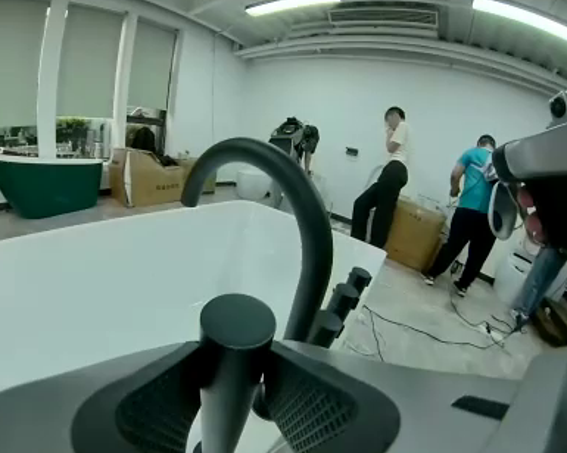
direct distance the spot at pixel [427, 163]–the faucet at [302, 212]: 3.29 m.
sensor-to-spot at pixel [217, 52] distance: 3.00 m.
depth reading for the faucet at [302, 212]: 0.17 m.
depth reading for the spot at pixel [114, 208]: 1.99 m.
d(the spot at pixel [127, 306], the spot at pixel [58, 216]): 1.88 m.
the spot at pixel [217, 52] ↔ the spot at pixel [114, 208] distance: 2.98 m.
